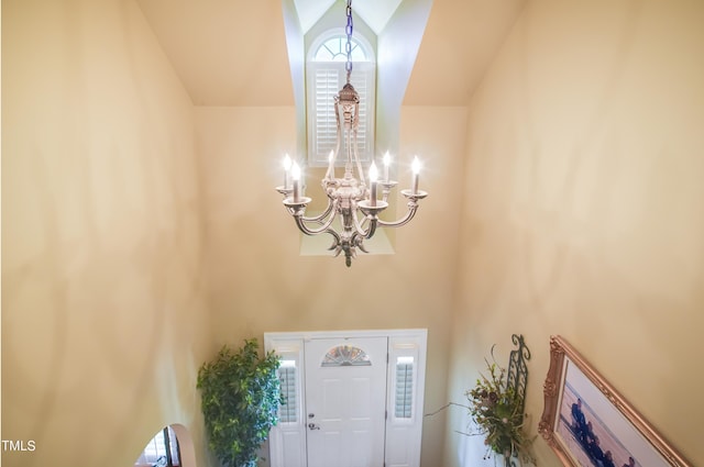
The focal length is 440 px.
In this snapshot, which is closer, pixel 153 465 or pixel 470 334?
pixel 470 334

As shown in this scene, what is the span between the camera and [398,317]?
4.37 meters

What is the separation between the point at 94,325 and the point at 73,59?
123cm

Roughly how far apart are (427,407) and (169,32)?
4106 mm

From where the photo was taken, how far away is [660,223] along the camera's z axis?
1.72 m

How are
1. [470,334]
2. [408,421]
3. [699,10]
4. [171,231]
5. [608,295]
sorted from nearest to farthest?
[699,10], [608,295], [171,231], [470,334], [408,421]

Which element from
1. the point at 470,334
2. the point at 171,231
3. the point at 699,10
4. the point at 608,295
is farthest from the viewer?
the point at 470,334

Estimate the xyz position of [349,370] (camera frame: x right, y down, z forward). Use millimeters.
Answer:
(-28, 1417, 4582)

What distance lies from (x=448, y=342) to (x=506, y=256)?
64.9 inches

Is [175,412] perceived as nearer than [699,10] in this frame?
No

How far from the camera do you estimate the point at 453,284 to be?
14.0 ft

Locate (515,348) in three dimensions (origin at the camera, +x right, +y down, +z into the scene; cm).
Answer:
(112, 79, 304)

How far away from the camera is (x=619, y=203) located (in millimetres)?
1939

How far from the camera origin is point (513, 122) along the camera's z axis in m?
2.97

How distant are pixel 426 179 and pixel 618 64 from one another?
6.65 ft

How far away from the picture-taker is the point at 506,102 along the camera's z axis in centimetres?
306

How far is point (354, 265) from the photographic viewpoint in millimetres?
4180

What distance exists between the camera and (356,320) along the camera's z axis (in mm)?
4359

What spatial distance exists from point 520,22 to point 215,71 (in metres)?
2.11

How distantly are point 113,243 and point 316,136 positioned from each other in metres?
2.63

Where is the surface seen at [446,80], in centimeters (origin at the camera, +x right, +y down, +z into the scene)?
(73, -119, 347)

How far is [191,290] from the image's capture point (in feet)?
11.7

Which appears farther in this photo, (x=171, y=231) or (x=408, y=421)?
(x=408, y=421)
